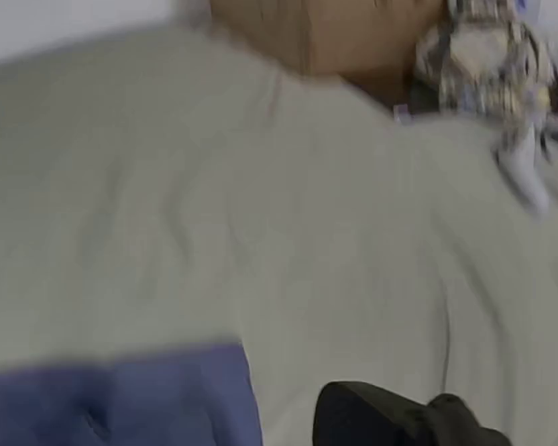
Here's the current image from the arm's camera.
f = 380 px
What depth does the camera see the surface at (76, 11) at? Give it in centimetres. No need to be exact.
85 centimetres
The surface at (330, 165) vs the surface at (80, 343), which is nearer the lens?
The surface at (80, 343)
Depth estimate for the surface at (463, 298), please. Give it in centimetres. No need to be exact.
32 centimetres
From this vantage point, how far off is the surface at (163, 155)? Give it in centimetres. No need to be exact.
44 centimetres
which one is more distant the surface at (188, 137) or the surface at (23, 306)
The surface at (188, 137)
